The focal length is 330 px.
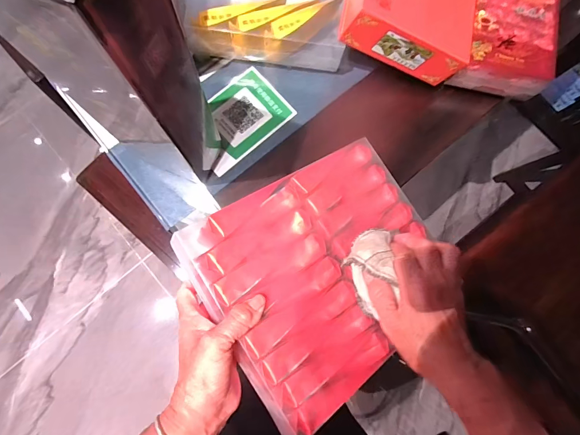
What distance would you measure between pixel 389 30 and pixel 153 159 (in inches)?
14.08

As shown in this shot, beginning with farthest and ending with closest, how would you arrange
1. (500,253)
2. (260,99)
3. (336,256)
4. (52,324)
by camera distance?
1. (52,324)
2. (500,253)
3. (260,99)
4. (336,256)

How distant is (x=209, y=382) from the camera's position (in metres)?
0.268

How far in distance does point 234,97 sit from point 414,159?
0.289 meters

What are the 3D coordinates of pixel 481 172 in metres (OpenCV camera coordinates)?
(0.682, -0.161, 1.216)

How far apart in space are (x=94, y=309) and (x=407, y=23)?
1.155m

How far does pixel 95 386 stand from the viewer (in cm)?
105.4

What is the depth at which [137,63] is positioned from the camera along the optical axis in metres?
0.221

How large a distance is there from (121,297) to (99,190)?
0.463 metres

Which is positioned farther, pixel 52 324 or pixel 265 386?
pixel 52 324

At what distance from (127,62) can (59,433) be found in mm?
1277

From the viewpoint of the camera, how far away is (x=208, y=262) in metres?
0.311

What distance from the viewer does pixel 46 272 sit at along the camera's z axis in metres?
1.101

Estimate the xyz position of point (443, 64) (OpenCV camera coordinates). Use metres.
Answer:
(0.204, -0.204, 0.452)

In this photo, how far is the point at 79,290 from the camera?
1088mm

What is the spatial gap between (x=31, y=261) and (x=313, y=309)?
1221 millimetres

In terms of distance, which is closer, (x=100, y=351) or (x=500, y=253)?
(x=500, y=253)

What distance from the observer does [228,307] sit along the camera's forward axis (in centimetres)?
30.6

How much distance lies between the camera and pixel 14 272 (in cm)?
111.7

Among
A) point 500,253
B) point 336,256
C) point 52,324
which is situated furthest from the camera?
point 52,324

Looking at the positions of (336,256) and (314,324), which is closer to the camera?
(314,324)

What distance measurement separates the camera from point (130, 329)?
1.064m

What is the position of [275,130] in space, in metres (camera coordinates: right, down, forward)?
(-0.023, -0.129, 0.496)
